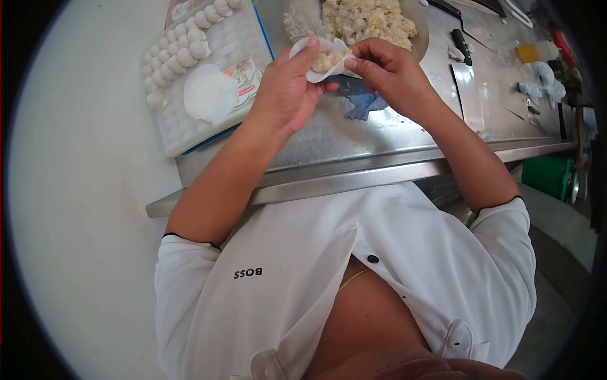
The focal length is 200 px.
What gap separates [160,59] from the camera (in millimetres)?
267

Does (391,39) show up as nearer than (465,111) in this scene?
Yes

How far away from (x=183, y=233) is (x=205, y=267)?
0.069 m

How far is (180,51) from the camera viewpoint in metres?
0.262

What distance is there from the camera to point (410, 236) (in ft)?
0.573

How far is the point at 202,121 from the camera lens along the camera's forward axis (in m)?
0.335

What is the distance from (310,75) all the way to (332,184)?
0.152 meters

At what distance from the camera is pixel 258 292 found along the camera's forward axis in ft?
0.495

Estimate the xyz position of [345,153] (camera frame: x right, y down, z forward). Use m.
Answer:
(0.084, -0.065, 0.415)

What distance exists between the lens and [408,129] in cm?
39.3

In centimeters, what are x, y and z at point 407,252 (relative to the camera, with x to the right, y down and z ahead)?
(9.5, 6.5, 15.7)

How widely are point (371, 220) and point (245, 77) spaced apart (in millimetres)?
317

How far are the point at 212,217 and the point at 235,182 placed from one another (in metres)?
0.055

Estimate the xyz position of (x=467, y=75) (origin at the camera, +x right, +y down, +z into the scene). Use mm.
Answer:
(439, -293, 328)

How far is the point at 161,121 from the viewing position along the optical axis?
335mm

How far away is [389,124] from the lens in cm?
39.2

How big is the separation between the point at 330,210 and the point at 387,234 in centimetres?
7.8

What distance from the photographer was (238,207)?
0.250 metres

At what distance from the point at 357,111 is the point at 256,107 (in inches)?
10.09
